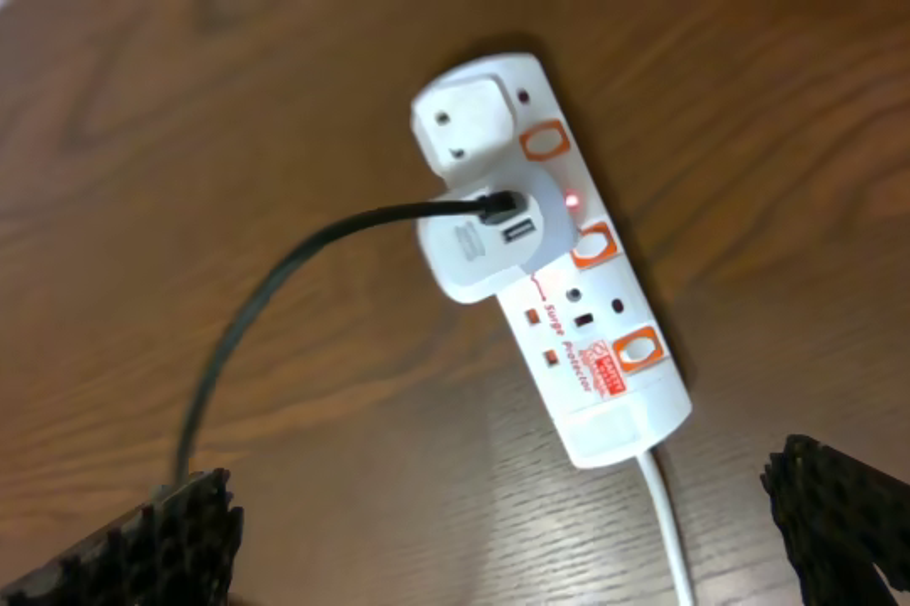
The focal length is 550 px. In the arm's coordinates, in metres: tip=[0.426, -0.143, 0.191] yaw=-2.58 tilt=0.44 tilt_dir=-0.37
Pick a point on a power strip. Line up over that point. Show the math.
Power strip: pixel (595, 364)
Going straight down, the gripper lands at: (580, 344)
Gap right in the picture ≈ 0.007 m
Gap up in the picture ≈ -0.009 m
Picture right, in the arm's axes = (cos(yaw), sin(yaw)) = (cos(-2.58), sin(-2.58)) = (-0.846, -0.533)
Picture up, in the arm's axes = (-sin(yaw), cos(yaw)) = (0.533, -0.846)
Move = gap right × picture right + gap up × picture up = 0.007 × (-0.846, -0.533) + (-0.009) × (0.533, -0.846) = (-0.011, 0.004) m
Target = tip + move = (0.426, -0.143) + (-0.011, 0.004) = (0.415, -0.139) m
Length of the move = √((-0.011)² + 0.004²) = 0.012 m
Lined up before the move (within 0.02 m)? 0.012 < 0.02, so yes
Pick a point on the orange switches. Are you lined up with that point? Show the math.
Orange switches: pixel (594, 251)
Going straight down, the gripper lands at: (580, 344)
Gap right in the picture ≈ 0.006 m
Gap up in the picture ≈ 0.045 m
Picture right, in the arm's axes = (cos(yaw), sin(yaw)) = (cos(-2.58), sin(-2.58)) = (-0.846, -0.533)
Picture up, in the arm's axes = (-sin(yaw), cos(yaw)) = (0.533, -0.846)
Move = gap right × picture right + gap up × picture up = 0.006 × (-0.846, -0.533) + 0.045 × (0.533, -0.846) = (0.019, -0.041) m
Target = tip + move = (0.426, -0.143) + (0.019, -0.041) = (0.445, -0.184) m
Length of the move = √(0.019² + (-0.041)²) = 0.045 m
Lined up (within 0.02 m)? 0.045 ≥ 0.02, so no
